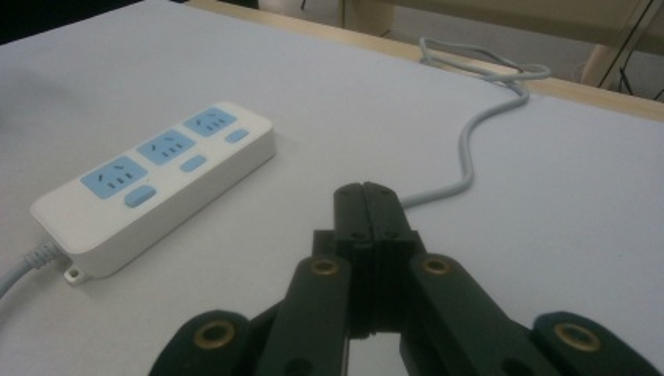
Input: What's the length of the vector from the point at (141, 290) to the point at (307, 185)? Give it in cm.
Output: 13.4cm
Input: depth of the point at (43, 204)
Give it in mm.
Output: 219mm
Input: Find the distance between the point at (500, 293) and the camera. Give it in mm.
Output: 206mm
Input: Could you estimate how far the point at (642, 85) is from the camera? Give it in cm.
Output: 159.8cm
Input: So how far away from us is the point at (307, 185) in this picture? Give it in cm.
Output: 27.2cm
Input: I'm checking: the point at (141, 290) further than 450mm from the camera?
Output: No
